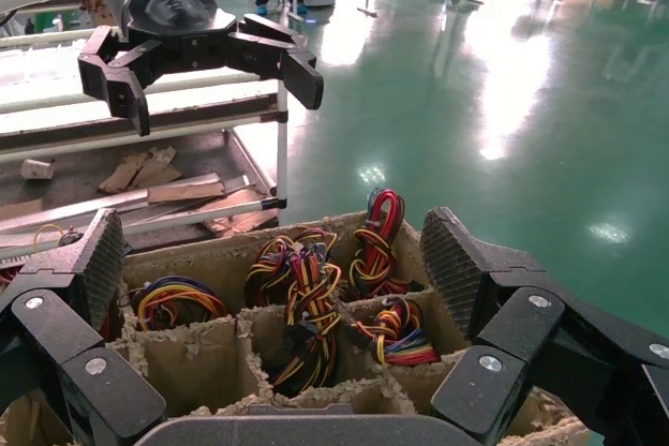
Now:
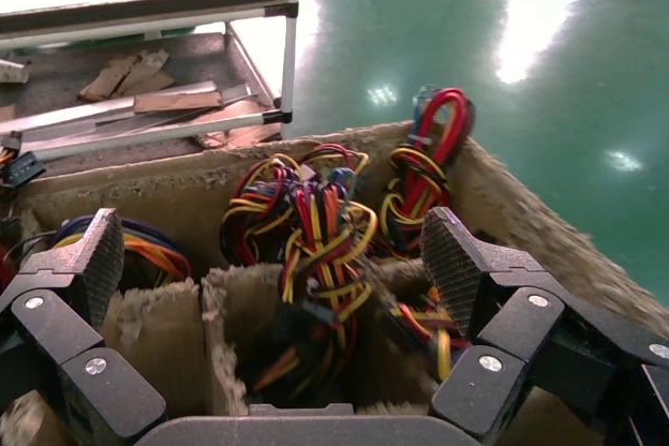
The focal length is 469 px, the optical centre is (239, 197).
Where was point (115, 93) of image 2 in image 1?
[130, 186]
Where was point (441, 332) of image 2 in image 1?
[381, 336]
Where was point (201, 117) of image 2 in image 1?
[207, 205]
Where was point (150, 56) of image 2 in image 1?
[160, 152]
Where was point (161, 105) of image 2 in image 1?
[171, 196]
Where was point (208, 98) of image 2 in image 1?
[213, 188]
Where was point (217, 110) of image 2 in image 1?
[221, 199]
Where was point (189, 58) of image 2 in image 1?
[193, 153]
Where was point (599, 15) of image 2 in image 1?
[556, 102]
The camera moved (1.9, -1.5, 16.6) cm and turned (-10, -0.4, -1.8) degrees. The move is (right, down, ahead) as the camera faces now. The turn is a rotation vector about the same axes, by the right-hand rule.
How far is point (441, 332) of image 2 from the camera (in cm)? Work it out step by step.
In image 1: (381, 336)
Lens distortion: small
Corrected for the turn = (381, 336) rotated by (10, 0.4, 1.8) degrees = (376, 255)
Parallax in y = 255 - 332 = -77 px
Pixels from centre = 255 - 197 = 58 px
Depth = (focal length * move down - pixels from centre * move ahead) / parallax = (469 * (-1.5) - 58 * 16.6) / (-77) = (-703.5 - 962.8) / (-77) = -1666.3 / (-77) = 21.6 cm
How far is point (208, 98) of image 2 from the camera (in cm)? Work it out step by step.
In image 1: (213, 188)
Lens distortion: small
Corrected for the turn = (213, 188) rotated by (10, 0.4, 1.8) degrees = (217, 104)
Parallax in x = 217 - 208 = 9 px, too small to triangulate
Depth: about 135.9 cm
